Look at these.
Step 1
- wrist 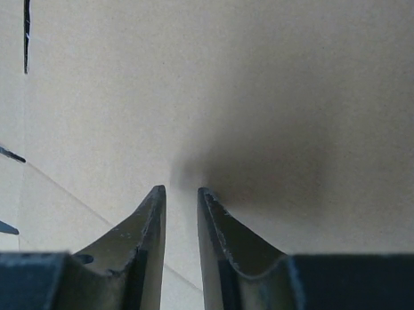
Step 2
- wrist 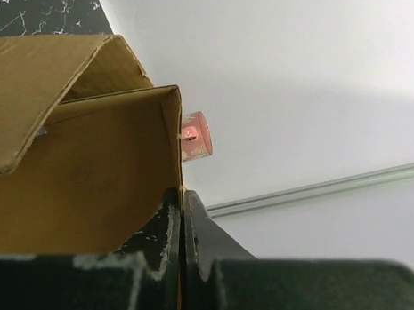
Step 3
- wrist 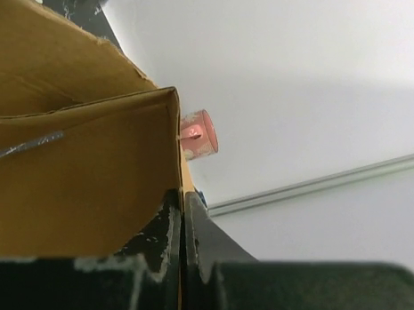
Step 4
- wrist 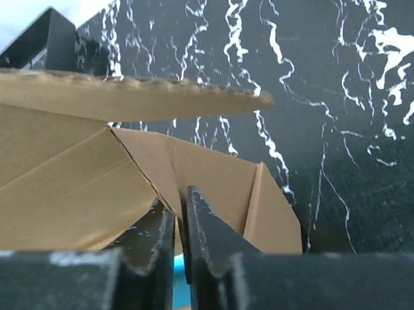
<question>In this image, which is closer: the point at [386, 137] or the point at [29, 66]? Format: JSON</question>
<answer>{"value": "point at [386, 137]"}</answer>
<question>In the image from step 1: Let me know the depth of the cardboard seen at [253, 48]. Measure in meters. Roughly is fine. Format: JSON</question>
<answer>{"value_m": 0.12}</answer>
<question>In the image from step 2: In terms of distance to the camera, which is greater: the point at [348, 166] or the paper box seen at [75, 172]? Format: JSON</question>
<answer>{"value": "point at [348, 166]"}</answer>
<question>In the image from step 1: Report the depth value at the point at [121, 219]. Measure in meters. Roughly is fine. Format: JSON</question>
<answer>{"value_m": 0.19}</answer>
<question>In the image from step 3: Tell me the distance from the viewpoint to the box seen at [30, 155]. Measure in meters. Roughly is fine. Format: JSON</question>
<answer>{"value_m": 0.18}</answer>
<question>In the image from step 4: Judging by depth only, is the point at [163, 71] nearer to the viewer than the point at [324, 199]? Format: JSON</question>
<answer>{"value": false}</answer>
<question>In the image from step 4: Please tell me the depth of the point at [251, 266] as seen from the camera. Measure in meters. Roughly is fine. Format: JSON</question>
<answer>{"value_m": 0.03}</answer>
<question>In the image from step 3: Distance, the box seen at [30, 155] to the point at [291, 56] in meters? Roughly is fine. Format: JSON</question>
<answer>{"value_m": 0.62}</answer>
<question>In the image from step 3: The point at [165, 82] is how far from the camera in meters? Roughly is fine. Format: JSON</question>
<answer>{"value_m": 0.73}</answer>
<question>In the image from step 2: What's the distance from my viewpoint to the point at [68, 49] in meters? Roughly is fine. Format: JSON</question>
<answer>{"value_m": 0.10}</answer>
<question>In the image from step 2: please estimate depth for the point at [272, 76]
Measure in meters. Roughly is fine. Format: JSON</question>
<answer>{"value_m": 0.72}</answer>
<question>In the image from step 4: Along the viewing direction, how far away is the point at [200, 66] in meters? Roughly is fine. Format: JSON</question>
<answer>{"value_m": 0.41}</answer>
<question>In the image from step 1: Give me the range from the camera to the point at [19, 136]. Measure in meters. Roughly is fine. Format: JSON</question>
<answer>{"value_m": 0.22}</answer>
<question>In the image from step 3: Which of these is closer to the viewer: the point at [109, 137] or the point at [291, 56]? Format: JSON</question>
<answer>{"value": "point at [109, 137]"}</answer>
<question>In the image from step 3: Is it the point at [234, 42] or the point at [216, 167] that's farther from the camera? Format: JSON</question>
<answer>{"value": "point at [216, 167]"}</answer>
